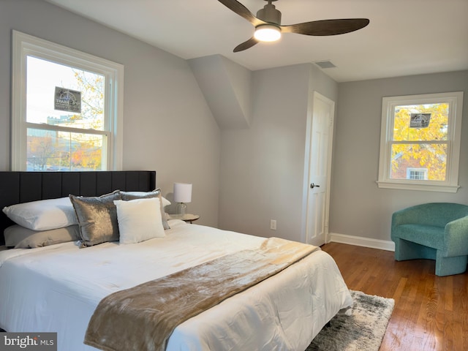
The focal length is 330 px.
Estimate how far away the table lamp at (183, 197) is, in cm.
375.0
